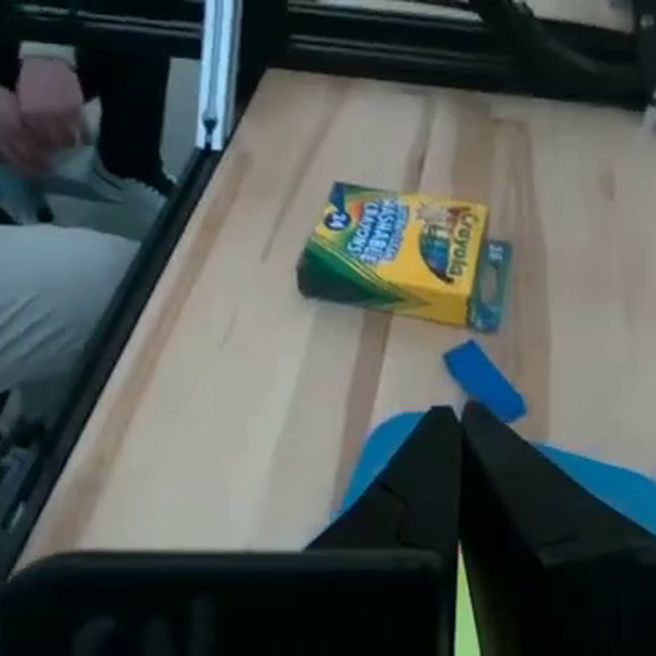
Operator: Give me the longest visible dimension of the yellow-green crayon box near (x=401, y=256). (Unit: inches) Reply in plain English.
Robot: Taking its longest dimension, the yellow-green crayon box near (x=401, y=256) measures about 4.8 inches.
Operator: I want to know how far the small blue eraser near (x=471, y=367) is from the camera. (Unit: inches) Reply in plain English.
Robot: The distance from the camera to the small blue eraser near (x=471, y=367) is 12.6 inches.
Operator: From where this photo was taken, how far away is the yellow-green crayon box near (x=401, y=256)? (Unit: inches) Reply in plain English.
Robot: The camera is separated from the yellow-green crayon box near (x=401, y=256) by 13.0 inches.
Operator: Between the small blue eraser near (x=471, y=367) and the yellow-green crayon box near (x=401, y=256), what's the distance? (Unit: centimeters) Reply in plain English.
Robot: The vector from the small blue eraser near (x=471, y=367) to the yellow-green crayon box near (x=401, y=256) has a length of 7.3 centimeters.
